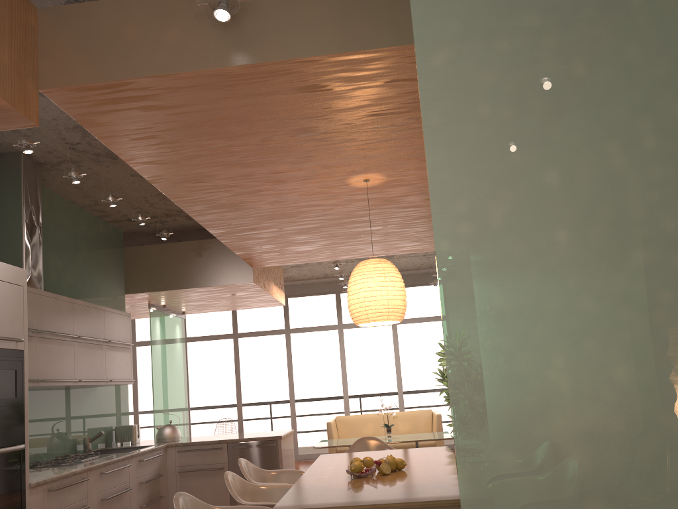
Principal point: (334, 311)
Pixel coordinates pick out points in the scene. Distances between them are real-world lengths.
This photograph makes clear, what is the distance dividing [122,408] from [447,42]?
6146 mm

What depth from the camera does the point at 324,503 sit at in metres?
2.79

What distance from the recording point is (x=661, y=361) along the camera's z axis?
1.27 metres

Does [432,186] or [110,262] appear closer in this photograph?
[432,186]

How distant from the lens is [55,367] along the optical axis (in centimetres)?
469

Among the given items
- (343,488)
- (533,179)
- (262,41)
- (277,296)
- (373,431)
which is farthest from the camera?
(373,431)

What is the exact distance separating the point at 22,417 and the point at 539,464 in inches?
135

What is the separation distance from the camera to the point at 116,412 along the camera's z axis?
6.48 meters

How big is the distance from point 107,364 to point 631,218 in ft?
16.9

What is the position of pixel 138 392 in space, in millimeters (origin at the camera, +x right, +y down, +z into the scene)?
(-3804, 1577, 11337)

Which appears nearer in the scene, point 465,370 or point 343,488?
point 465,370

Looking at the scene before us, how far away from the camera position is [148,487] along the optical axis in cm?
548

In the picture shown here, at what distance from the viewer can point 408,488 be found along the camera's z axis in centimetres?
302

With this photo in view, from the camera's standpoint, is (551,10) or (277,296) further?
(277,296)

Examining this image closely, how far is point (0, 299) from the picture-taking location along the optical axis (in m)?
3.59

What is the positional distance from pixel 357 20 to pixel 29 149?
2.26 m

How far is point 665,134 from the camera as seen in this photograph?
133 centimetres

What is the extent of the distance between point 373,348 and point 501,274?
9746mm

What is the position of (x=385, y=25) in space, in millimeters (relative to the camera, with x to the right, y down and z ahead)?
(222, -1240, 2538)

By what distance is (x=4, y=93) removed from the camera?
7.87 feet

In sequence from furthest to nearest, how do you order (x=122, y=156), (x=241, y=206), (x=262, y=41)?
(x=241, y=206) → (x=122, y=156) → (x=262, y=41)

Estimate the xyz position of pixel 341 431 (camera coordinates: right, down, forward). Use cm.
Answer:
(11, 199, 967)

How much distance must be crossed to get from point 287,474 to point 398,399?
6.34 m
